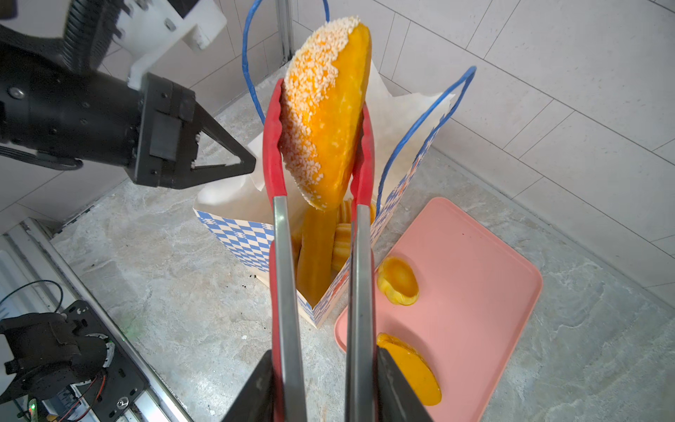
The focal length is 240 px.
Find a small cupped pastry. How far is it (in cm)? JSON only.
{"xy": [398, 281], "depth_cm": 41.7}
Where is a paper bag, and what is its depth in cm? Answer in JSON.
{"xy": [237, 234], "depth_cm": 24.5}
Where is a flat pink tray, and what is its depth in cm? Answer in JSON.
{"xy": [475, 273], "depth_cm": 48.3}
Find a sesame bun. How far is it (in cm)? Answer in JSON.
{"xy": [325, 109], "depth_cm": 11.0}
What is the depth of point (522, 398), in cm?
41.2
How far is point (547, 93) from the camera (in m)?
0.413
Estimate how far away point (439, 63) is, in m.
0.490
